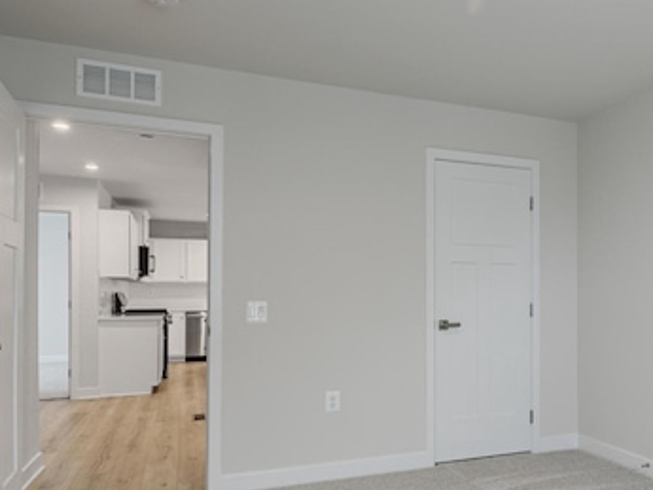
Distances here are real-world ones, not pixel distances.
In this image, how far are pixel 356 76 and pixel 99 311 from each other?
184 inches

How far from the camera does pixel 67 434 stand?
198 inches

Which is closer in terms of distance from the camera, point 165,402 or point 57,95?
point 57,95

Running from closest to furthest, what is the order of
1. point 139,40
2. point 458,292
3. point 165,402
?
point 139,40 → point 458,292 → point 165,402

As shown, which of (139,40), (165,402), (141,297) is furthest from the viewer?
(141,297)

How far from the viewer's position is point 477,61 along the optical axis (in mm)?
3148

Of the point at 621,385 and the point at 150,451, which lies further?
the point at 150,451

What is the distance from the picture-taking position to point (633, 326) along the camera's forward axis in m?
3.45

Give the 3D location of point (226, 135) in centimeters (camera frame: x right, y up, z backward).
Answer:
(-55, 62, -350)

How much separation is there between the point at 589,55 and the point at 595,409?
93.6 inches

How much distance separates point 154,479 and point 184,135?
213 centimetres

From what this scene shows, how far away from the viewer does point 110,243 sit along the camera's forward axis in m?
7.10

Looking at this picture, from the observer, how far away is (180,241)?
1015cm

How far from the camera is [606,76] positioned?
3.24m

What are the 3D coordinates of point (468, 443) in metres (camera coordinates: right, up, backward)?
(0.98, -1.36, -3.74)

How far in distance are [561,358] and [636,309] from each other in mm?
736

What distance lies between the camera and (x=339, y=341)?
3573 mm

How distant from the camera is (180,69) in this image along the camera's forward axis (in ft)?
11.4

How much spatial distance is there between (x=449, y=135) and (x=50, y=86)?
7.60ft

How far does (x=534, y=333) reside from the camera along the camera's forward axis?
154 inches

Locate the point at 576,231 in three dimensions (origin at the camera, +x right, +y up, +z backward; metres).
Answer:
(1.87, 0.10, -4.06)

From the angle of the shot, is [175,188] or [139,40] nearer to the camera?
[139,40]

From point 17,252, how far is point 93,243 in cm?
394
